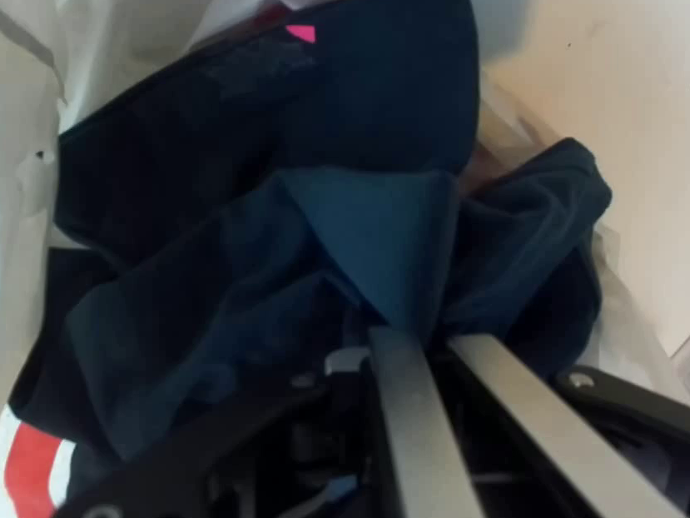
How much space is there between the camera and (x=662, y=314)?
0.31m

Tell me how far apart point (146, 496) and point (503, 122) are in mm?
220

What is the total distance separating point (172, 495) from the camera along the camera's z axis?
85 mm

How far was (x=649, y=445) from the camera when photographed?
115 mm

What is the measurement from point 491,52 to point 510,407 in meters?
0.18

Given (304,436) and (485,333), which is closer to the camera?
(304,436)

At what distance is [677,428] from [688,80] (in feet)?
0.63

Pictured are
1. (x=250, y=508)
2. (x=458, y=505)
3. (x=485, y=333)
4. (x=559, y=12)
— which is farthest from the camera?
(x=559, y=12)

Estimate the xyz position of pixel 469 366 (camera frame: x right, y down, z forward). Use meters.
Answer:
(0.026, 0.023, 0.133)

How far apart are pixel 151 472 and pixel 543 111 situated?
229 millimetres

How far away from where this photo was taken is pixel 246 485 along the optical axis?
0.335ft

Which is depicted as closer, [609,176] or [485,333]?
[485,333]

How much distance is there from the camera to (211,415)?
102 mm

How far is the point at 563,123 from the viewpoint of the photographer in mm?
268

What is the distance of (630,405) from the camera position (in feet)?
0.39

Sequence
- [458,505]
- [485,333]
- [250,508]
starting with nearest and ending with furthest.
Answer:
[458,505] → [250,508] → [485,333]

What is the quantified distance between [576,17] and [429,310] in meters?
0.17

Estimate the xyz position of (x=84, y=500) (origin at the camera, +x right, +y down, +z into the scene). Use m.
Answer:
(-0.036, 0.034, 0.082)

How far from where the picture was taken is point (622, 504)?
83 mm

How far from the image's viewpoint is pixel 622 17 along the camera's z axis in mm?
246

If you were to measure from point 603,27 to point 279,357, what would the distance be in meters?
0.19

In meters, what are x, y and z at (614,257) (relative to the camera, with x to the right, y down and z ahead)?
(0.122, -0.001, 0.291)

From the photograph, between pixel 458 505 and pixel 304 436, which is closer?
pixel 458 505
